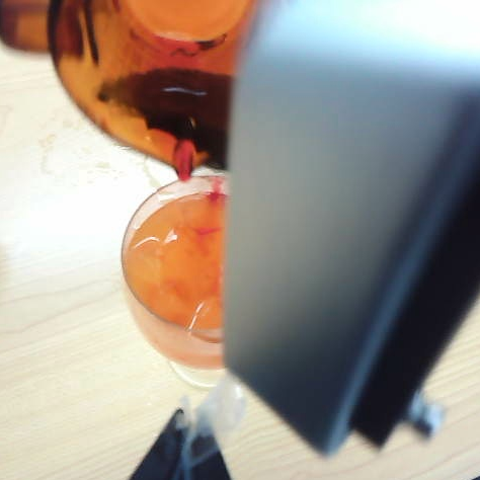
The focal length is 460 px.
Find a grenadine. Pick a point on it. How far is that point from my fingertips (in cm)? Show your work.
Where the fingertips would meet: at (188, 428), depth ≈ 9.5 cm
Grenadine: at (185, 159), depth ≈ 12.7 cm
Forward = object depth − fingertip depth = 12.7 − 9.5 = 3.2 cm
Right of the fingertips ≈ -0.4 cm
Down from the fingertips ≈ -6.1 cm
Distance = √(forward² + right² + down²) = √(3.2² + (-0.4)² + (-6.1)²) = 6.9 cm
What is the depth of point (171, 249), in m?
0.188
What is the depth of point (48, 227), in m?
0.391
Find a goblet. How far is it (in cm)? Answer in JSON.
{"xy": [174, 273], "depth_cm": 18.6}
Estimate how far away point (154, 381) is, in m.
0.345
